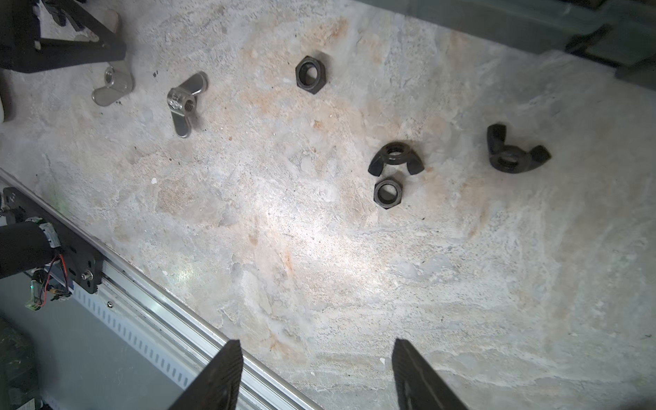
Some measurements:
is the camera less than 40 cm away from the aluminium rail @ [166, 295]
yes

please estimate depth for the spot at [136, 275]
30.3 cm

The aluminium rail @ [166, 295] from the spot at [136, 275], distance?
5.4 cm

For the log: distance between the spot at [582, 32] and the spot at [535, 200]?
9.1 cm

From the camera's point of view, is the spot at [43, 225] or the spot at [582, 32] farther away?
the spot at [43, 225]

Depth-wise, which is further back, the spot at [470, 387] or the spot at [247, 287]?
the spot at [247, 287]

